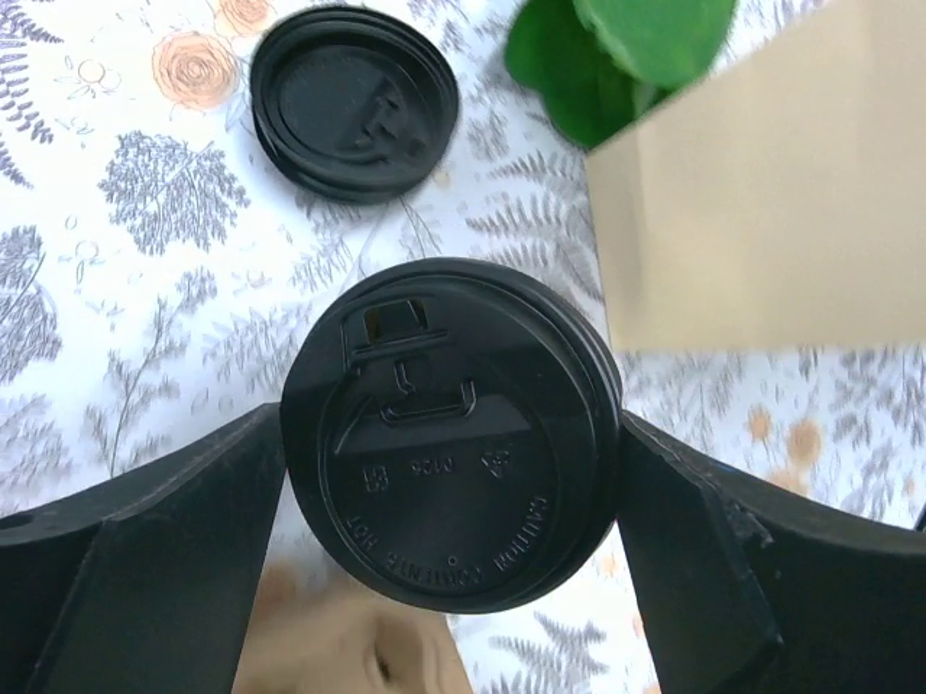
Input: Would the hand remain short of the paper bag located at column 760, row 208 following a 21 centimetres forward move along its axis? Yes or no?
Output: no
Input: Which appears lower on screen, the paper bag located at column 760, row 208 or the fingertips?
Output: the fingertips
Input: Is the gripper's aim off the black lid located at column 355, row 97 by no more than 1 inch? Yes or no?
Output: no
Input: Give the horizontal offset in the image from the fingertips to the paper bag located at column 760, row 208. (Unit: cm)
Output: right by 11.5 centimetres
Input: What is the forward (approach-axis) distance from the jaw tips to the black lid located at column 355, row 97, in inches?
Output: 6.9 inches
